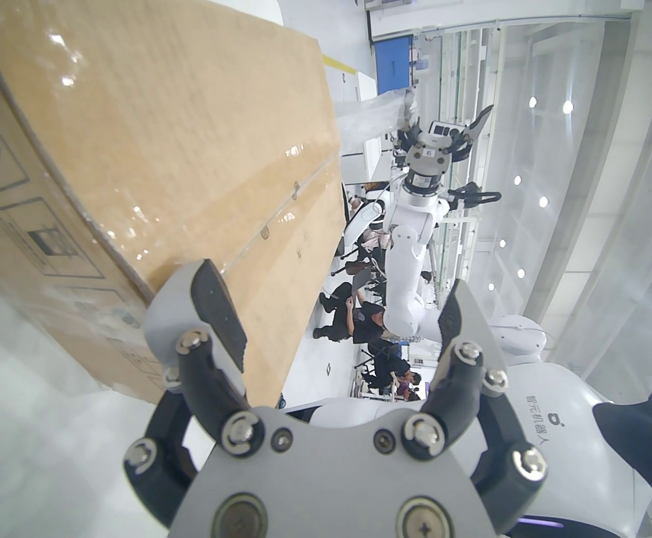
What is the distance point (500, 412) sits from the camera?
0.232 ft

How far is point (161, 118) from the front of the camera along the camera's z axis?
0.089 meters

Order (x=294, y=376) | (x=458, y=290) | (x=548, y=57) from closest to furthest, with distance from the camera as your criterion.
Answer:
(x=458, y=290) < (x=294, y=376) < (x=548, y=57)

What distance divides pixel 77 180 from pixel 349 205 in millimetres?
2594

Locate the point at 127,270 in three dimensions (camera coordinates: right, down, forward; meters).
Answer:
(-0.071, 0.001, 0.081)

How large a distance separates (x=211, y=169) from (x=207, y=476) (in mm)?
116

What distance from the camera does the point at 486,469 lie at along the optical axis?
0.063 m

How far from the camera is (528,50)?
4213mm

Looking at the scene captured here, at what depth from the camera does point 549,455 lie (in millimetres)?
324

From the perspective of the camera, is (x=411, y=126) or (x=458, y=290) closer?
(x=458, y=290)

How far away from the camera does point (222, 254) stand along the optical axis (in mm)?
122

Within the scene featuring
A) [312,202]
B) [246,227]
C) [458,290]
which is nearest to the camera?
[458,290]

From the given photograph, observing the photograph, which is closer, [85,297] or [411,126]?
[85,297]

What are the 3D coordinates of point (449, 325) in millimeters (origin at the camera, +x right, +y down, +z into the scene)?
(48, 24, 101)

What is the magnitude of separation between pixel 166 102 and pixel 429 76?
23.149 feet

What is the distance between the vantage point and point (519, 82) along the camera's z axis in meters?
4.564

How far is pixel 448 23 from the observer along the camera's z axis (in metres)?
3.996

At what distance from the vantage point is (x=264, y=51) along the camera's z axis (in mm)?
155

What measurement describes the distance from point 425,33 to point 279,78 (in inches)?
253.98

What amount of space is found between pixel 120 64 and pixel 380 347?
436.1 cm

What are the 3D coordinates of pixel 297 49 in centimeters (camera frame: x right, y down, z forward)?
(-3.1, -19.1, 20.4)

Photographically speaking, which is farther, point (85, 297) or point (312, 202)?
point (312, 202)

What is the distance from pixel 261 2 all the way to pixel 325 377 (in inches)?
121.38
